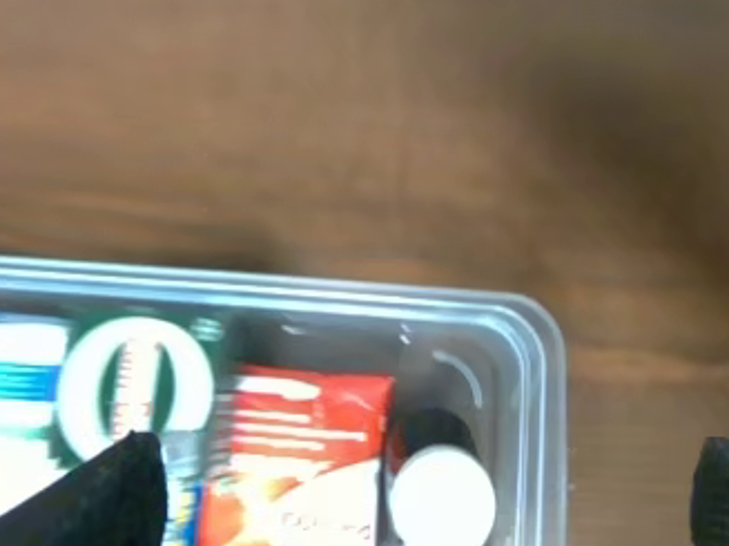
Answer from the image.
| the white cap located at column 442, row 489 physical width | 3.2 cm |
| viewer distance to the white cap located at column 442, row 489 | 21.3 cm |
